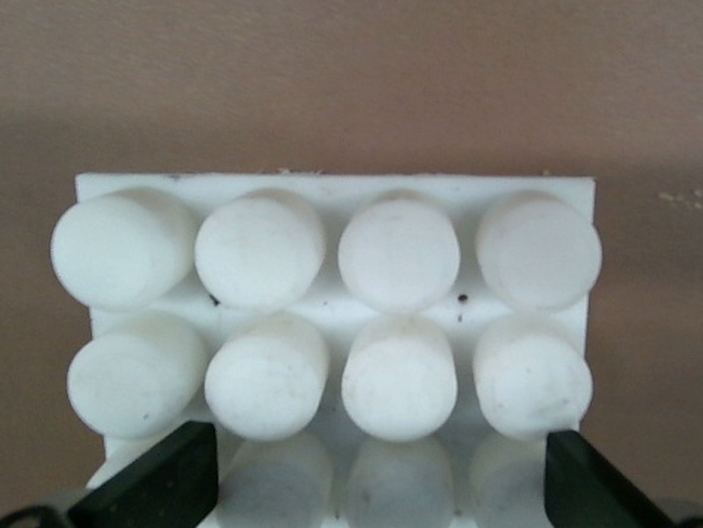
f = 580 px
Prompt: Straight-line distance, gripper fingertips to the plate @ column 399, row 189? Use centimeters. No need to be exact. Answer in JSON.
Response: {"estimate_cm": 7}

